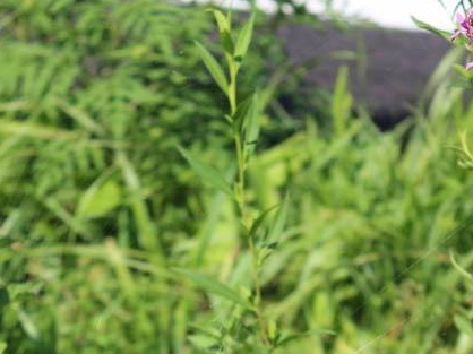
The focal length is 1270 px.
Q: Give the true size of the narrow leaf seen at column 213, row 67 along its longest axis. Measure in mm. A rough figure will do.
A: 38 millimetres
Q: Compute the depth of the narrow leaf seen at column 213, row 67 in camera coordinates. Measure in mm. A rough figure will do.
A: 745 millimetres
